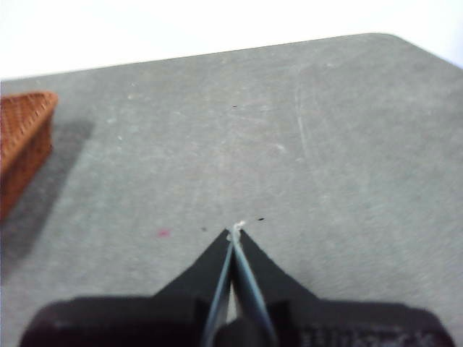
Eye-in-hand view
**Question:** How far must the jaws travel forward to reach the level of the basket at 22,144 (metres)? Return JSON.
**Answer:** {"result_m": 0.204}

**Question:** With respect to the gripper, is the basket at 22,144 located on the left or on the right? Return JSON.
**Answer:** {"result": "left"}

